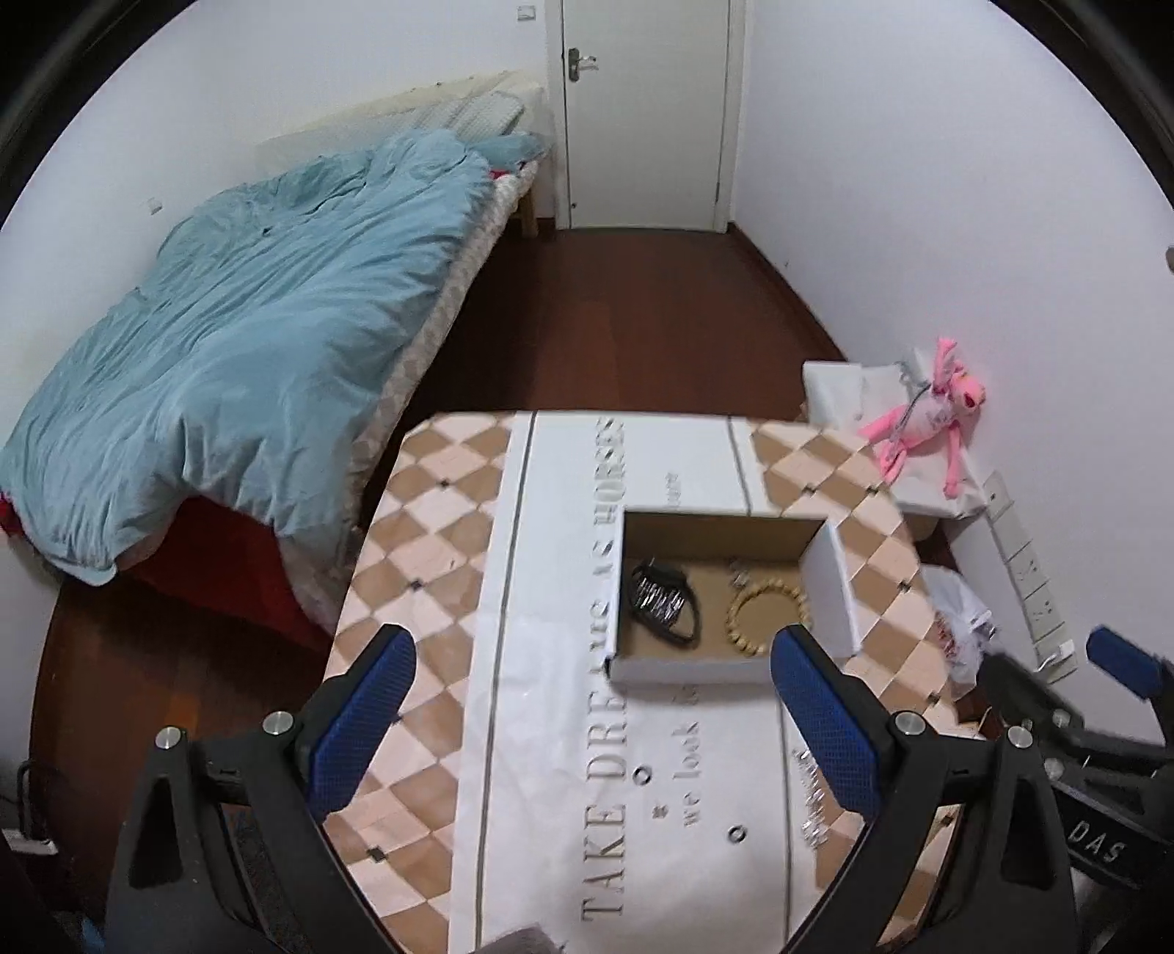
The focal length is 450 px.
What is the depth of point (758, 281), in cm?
172.4
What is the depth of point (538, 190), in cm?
192.5
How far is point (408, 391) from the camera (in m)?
0.616
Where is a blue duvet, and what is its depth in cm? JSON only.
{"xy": [243, 331], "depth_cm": 38.0}
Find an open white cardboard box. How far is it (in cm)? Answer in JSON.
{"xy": [833, 588], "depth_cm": 31.3}
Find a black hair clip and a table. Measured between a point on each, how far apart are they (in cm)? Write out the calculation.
Black hair clip: at (661, 599), depth ≈ 36.1 cm
Table: at (426, 529), depth ≈ 41.9 cm
Gap across the image ≈ 22.4 cm
Depth gap = 41.9 - 36.1 = 5.8 cm
Distance = sqrt(gap across the image^2 + depth gap^2) = sqrt(22.4^2 + 5.8^2) = 23.1 cm
